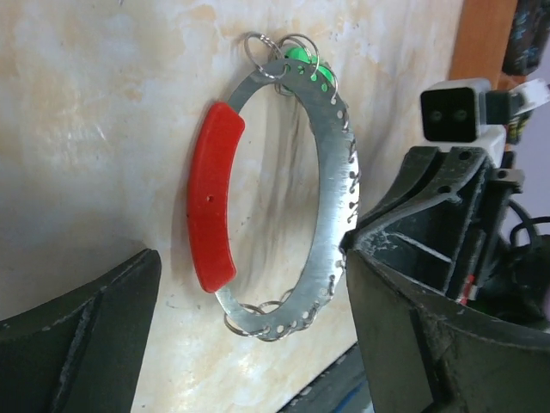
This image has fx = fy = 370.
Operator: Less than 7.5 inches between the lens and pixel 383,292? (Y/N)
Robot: Y
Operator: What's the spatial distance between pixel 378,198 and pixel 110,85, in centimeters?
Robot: Approximately 27.0 centimeters
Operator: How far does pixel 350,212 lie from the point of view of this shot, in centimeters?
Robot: Approximately 20.1 centimeters
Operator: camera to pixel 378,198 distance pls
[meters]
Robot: Approximately 0.343 meters
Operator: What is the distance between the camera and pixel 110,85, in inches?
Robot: Approximately 4.7 inches
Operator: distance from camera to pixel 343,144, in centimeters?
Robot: Approximately 19.4 centimeters
